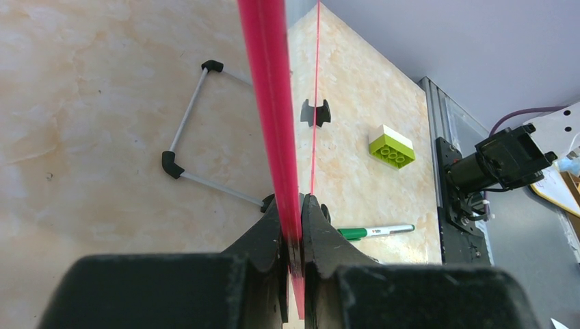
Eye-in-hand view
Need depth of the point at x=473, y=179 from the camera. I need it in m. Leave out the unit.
0.495
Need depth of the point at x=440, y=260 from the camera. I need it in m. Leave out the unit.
0.423
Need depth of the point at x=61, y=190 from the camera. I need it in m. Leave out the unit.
0.207
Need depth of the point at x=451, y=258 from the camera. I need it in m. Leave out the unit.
0.437
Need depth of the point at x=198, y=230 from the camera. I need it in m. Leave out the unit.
0.248
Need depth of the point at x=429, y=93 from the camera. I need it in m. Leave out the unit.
0.700
